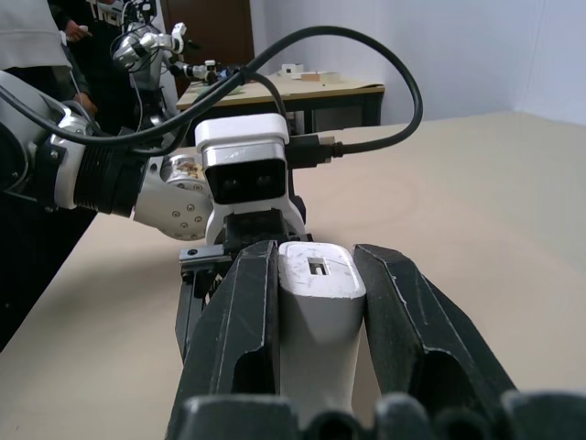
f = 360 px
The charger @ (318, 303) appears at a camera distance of 0.083m.
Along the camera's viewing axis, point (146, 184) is 0.256m out.
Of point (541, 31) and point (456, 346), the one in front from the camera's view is point (456, 346).
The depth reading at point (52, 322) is 0.248m.
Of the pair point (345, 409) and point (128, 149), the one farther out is point (128, 149).
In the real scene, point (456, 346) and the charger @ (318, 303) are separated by 0.031m, point to point.
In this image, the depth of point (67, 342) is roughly 0.228m.
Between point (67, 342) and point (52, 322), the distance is 0.031m.
